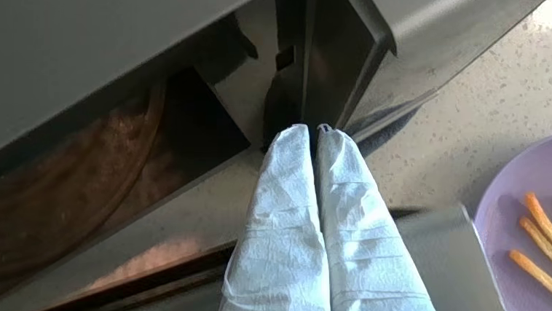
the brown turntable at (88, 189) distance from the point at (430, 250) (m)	0.290
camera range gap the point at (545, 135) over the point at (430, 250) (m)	0.281
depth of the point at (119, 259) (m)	0.389
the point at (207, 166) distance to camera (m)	0.348
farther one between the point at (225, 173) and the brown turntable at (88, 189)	point at (225, 173)
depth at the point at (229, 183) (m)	0.396
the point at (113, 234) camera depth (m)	0.352
